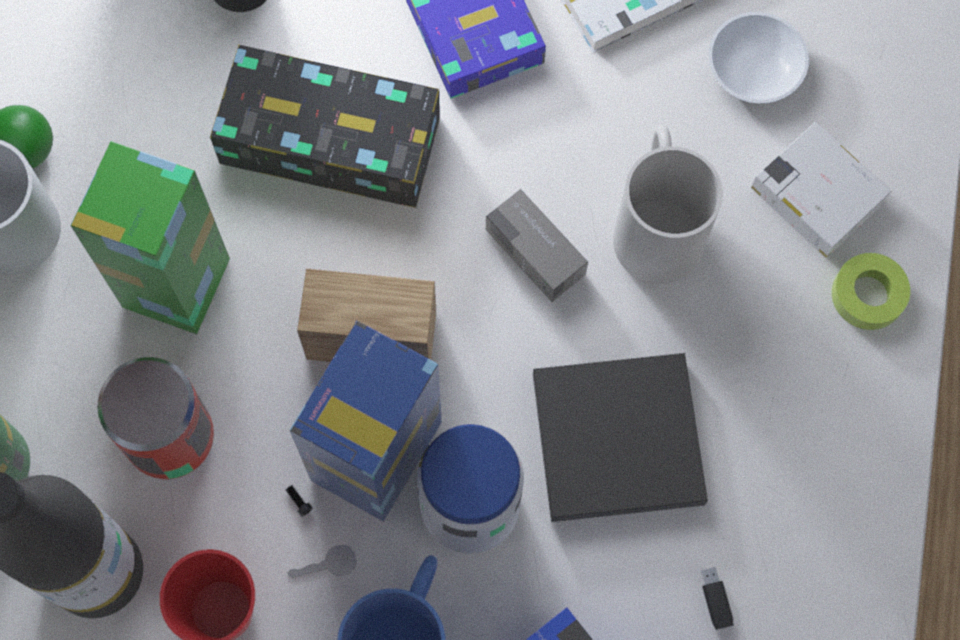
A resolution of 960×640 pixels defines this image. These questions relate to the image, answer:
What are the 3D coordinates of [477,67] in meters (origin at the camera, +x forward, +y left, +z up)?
(1.430, 0.002, 0.217)

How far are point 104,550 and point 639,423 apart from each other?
437 millimetres

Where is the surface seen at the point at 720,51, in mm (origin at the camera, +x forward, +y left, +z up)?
(1462, -212, 236)

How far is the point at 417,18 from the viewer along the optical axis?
1.459m

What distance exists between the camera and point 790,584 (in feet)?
4.369

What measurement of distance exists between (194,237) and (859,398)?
559 millimetres

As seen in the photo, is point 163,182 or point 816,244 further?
point 816,244

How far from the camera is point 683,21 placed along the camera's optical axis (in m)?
1.483

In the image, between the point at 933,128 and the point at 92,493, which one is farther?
the point at 933,128

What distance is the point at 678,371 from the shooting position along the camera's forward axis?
4.474 ft

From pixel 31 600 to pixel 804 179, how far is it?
724 millimetres

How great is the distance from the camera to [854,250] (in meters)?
1.418

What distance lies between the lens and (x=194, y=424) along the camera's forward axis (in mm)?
1276

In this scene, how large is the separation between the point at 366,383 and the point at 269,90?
1.058 ft

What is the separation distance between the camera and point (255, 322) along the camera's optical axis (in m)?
1.395

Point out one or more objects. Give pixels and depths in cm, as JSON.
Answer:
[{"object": "plug", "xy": [716, 599], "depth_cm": 131.8}, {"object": "jar", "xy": [470, 488], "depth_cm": 122.5}]

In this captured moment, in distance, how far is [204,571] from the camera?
129.5cm

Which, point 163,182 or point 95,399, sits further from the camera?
point 95,399
